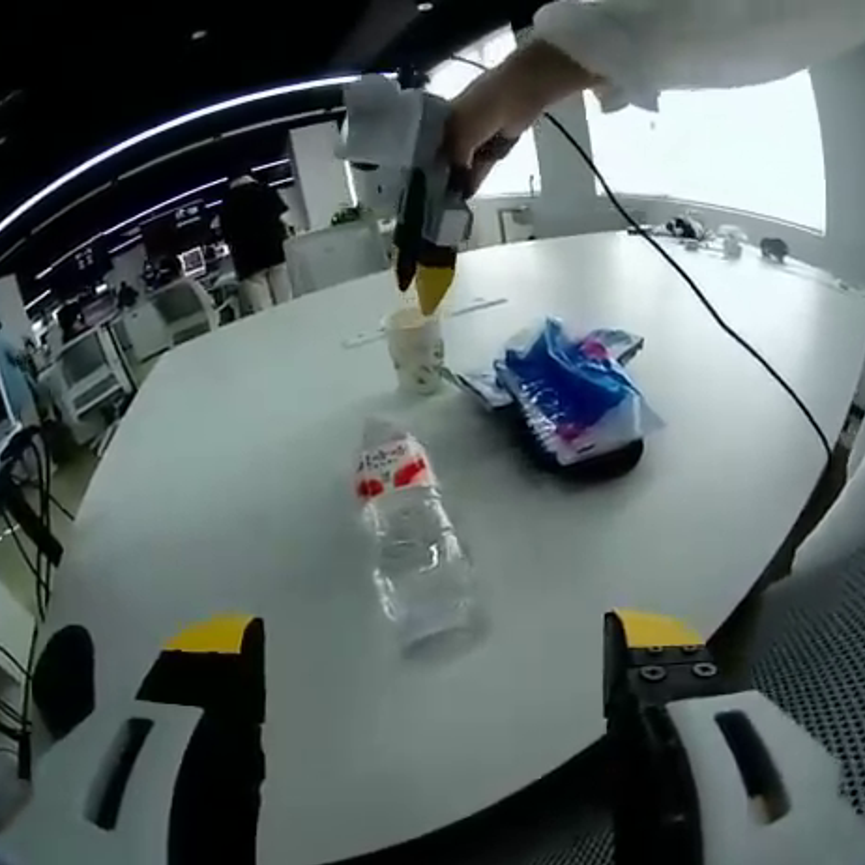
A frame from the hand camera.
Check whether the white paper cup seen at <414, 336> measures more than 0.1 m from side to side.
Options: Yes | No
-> No
